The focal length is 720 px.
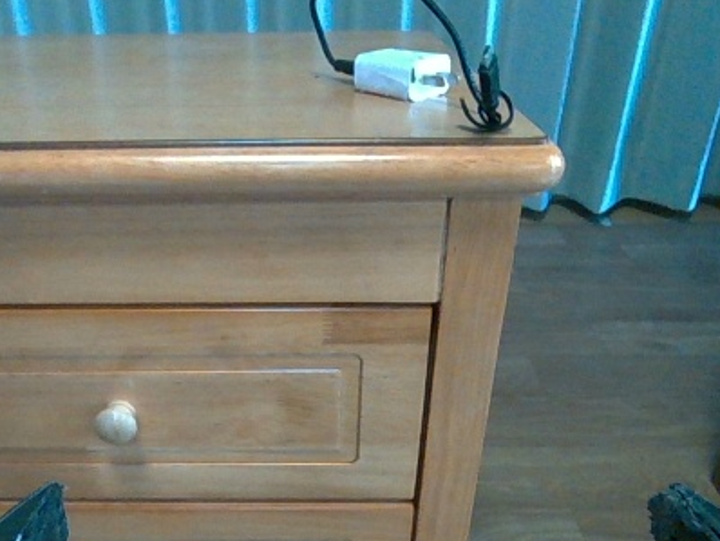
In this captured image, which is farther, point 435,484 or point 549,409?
point 549,409

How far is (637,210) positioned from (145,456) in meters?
1.50

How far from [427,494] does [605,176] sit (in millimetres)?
1290

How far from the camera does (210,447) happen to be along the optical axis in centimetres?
43.5

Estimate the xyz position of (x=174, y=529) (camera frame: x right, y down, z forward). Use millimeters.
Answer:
(-125, 174, 462)

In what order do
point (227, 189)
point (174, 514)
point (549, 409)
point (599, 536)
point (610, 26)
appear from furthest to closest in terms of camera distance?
point (610, 26)
point (549, 409)
point (599, 536)
point (174, 514)
point (227, 189)

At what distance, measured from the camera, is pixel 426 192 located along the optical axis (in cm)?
36.1

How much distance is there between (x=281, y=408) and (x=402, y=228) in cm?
13.3

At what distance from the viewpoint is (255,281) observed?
0.38 metres

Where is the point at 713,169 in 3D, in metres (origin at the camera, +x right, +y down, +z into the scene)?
(0.762, -0.215, 1.663)

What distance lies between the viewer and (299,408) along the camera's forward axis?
1.396 feet

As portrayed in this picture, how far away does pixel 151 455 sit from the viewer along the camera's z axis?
0.43 meters

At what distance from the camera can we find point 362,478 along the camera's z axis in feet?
1.49

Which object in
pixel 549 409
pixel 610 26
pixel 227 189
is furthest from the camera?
pixel 610 26

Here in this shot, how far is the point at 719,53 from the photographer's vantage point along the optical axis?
4.864 feet

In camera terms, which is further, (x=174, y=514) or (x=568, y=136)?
(x=568, y=136)

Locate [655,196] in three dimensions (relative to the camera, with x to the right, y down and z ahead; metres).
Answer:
(0.640, -0.158, 1.658)

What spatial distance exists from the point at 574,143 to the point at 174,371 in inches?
53.84

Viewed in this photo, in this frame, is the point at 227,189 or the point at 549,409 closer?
the point at 227,189

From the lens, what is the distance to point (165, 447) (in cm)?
43.2

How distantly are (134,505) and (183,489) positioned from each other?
37 millimetres

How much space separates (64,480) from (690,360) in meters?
0.97

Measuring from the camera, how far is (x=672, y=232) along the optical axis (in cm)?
158.8
